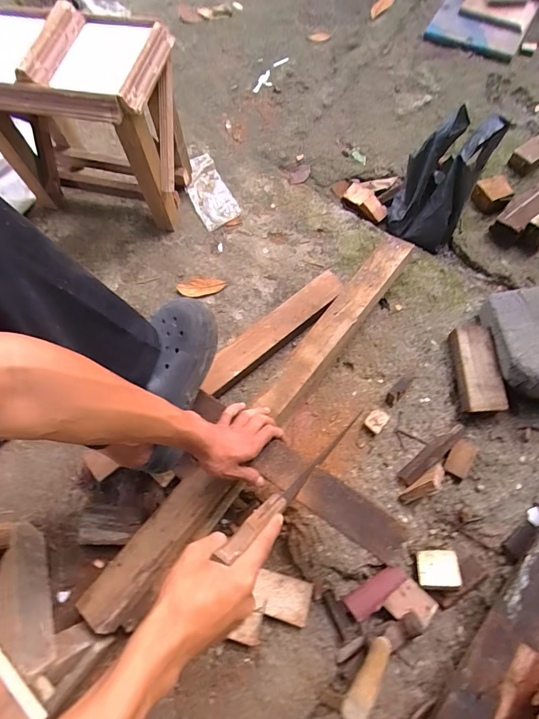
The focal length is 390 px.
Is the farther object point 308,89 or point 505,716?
point 308,89

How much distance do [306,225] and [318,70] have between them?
562 millimetres

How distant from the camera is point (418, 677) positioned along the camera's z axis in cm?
55.9

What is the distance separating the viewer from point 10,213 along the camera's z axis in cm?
32.3

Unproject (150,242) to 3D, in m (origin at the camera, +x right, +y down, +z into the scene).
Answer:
(-0.273, -0.269, 0.885)

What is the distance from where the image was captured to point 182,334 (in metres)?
0.566

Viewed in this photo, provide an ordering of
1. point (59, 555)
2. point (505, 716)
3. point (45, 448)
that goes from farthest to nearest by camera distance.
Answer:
1. point (45, 448)
2. point (59, 555)
3. point (505, 716)

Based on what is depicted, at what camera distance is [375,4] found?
123.8cm

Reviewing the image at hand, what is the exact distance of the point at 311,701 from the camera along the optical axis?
21.68 inches

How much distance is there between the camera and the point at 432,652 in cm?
57.2

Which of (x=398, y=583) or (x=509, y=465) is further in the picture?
(x=509, y=465)

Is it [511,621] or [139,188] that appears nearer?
[511,621]

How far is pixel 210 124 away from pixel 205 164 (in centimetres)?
15.9

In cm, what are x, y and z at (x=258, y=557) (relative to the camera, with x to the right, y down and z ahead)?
(-1.0, 19.3, 37.5)

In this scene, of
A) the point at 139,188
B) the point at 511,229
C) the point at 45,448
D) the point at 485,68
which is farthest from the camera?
the point at 485,68

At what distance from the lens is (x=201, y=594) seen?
13.27 inches

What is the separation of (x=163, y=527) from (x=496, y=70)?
1.376 m

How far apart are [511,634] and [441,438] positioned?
0.277 metres

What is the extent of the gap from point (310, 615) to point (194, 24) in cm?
169.7

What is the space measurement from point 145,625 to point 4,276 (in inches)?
12.14

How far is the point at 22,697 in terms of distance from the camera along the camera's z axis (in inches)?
14.61

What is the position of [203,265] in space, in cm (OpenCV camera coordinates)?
(-14.6, -20.8, 85.4)

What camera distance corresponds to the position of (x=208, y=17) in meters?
1.280
